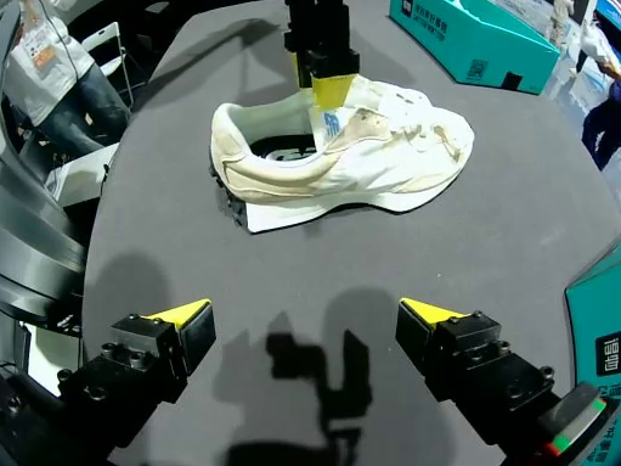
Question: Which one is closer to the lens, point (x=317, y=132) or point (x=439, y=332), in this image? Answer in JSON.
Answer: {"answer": "point (x=439, y=332)"}

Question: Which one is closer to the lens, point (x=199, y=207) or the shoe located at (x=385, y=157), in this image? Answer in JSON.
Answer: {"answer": "shoe located at (x=385, y=157)"}

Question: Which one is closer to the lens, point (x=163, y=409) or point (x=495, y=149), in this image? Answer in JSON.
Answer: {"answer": "point (x=163, y=409)"}

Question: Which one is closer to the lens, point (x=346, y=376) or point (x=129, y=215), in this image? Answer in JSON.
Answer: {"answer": "point (x=346, y=376)"}

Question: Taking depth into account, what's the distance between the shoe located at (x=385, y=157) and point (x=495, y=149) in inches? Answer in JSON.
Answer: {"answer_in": 9.5}

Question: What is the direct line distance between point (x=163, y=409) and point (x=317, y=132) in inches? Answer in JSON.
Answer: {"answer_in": 12.0}

